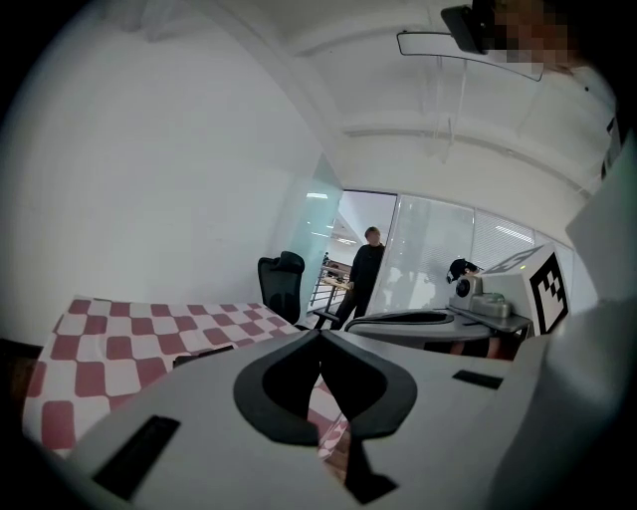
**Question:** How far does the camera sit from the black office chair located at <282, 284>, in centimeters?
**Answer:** Approximately 121.5 cm.

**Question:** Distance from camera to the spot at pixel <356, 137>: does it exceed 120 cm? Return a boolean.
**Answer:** True

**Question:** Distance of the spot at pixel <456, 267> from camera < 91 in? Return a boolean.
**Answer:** True

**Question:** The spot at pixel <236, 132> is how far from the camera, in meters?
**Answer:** Approximately 0.846 m.

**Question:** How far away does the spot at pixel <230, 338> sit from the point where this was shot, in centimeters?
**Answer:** Approximately 40.2 cm.

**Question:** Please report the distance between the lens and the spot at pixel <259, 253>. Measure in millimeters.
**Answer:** Approximately 1382 mm.

